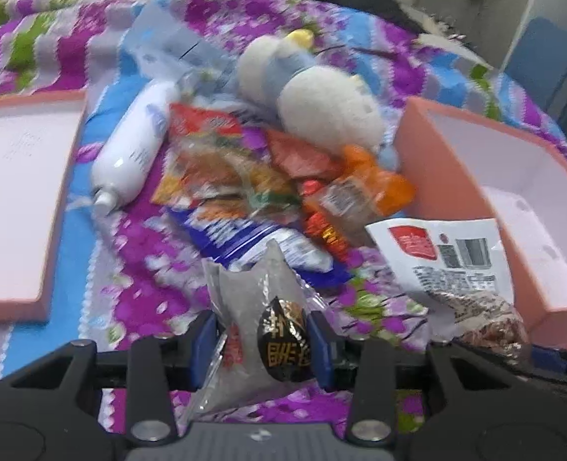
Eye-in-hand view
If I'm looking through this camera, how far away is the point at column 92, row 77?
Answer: 0.528 meters
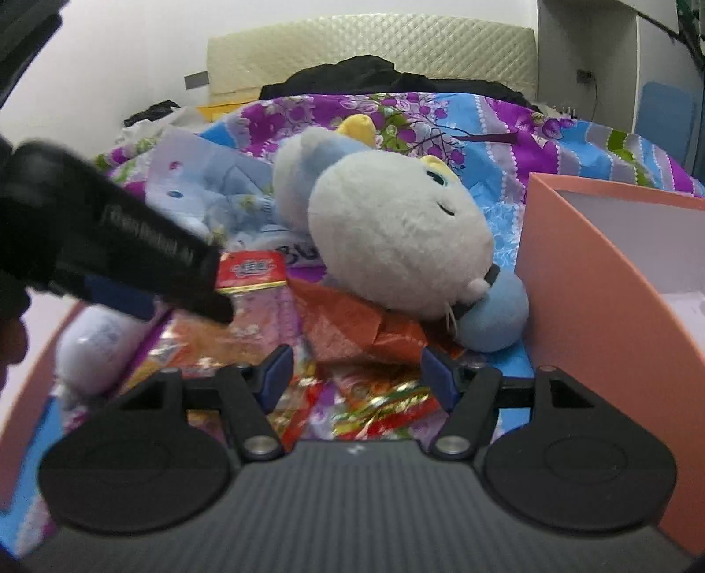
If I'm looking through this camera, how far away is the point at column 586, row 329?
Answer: 0.137 meters
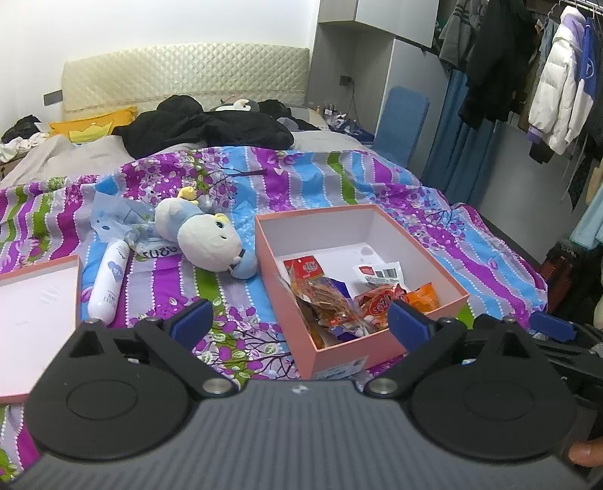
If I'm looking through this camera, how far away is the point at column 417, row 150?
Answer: 2.271 meters
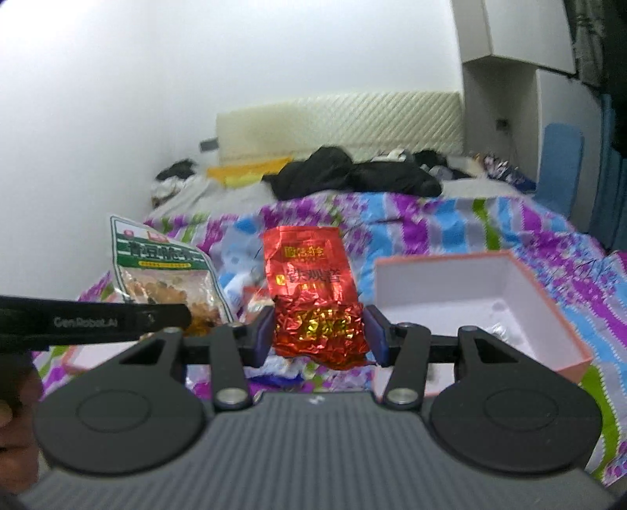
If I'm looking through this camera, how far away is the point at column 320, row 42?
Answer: 1.740 meters
